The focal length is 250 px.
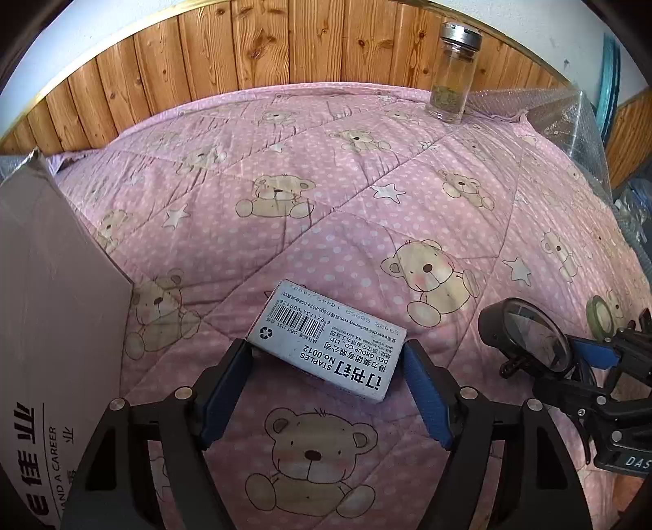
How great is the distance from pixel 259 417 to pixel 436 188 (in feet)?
0.731

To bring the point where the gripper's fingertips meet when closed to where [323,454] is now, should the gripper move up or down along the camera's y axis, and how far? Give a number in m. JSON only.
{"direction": "down", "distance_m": 0.048}

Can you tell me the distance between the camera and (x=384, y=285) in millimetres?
146

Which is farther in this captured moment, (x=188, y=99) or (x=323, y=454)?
(x=188, y=99)

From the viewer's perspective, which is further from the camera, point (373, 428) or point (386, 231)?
point (386, 231)

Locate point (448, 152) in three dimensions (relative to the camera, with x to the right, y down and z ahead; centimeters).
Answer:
(15.0, -15.1, 25.2)

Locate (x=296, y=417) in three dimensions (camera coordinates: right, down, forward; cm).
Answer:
(-1.4, 6.7, 10.5)

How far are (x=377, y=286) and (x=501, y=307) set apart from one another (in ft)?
0.240

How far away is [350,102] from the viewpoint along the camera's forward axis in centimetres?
33.2

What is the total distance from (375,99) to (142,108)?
1.445 feet

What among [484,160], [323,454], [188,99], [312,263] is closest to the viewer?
[323,454]

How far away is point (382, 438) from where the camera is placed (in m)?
0.099

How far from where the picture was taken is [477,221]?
0.183 metres

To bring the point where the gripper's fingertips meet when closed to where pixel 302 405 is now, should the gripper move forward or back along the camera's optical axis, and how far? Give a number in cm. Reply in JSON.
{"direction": "back", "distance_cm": 2.2}

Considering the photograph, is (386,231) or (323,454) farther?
(386,231)

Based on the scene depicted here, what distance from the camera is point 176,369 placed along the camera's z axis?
113mm

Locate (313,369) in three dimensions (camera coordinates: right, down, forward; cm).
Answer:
(-0.5, 3.8, 9.8)

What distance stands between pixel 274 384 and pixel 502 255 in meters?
0.186

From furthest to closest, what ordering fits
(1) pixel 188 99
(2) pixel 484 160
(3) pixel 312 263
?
(1) pixel 188 99, (2) pixel 484 160, (3) pixel 312 263

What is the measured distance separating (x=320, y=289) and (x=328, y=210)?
0.067m

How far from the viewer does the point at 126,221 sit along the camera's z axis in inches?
7.01

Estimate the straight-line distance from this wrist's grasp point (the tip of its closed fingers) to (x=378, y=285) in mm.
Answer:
45

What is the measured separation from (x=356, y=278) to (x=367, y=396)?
0.072 meters

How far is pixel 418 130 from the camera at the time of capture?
0.920 feet

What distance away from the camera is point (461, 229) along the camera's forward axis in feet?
0.577

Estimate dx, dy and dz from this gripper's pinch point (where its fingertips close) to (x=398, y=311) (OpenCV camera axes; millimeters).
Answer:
(41, -15, 5)

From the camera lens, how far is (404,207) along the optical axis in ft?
0.610
